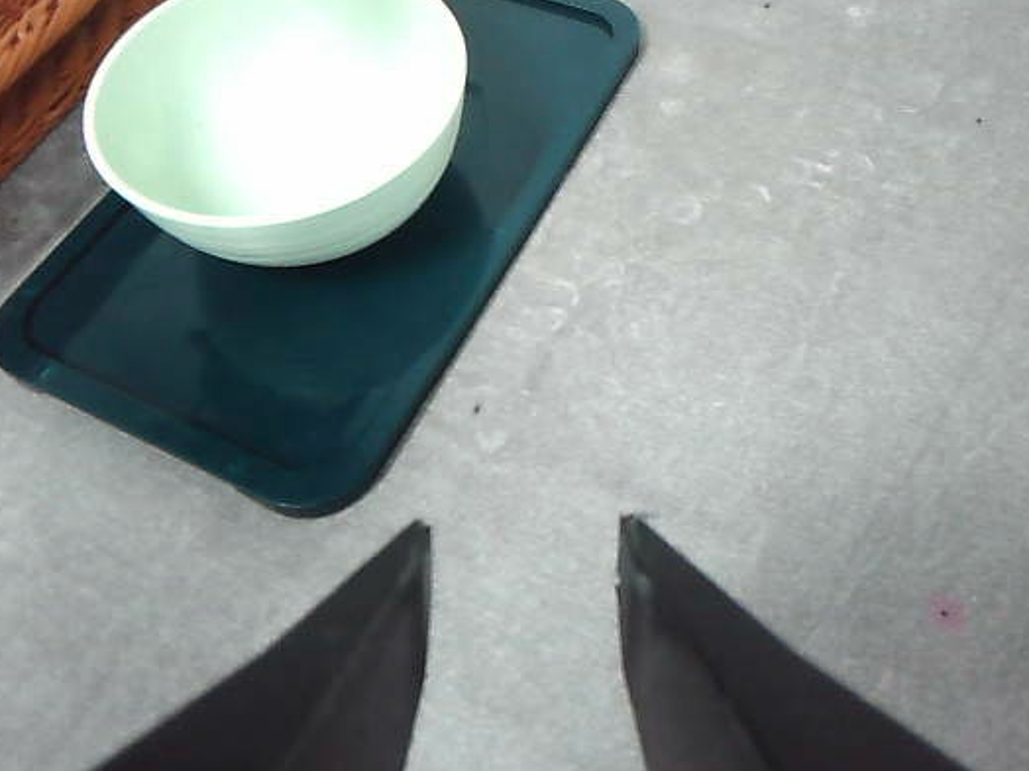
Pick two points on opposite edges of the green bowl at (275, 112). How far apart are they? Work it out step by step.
Real size ~ 12.7 cm
Opposite edges: (85, 110), (460, 110)
Size in the image = 460 - 85 = 375 px
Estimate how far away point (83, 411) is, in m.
0.309
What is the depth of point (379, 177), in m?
0.282
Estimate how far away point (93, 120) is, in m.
0.300
